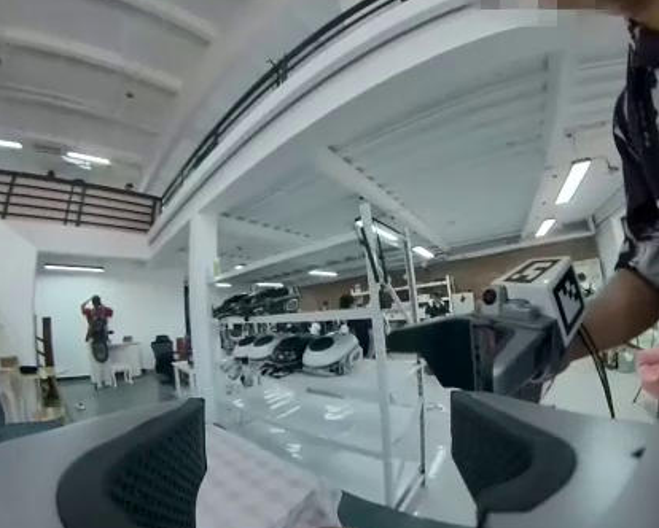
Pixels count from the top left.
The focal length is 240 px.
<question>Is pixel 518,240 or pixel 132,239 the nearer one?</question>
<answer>pixel 132,239</answer>
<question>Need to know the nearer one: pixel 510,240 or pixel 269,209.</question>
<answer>pixel 269,209</answer>
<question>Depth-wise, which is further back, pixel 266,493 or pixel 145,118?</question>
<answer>pixel 145,118</answer>
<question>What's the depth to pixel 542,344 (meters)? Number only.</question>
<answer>0.15</answer>
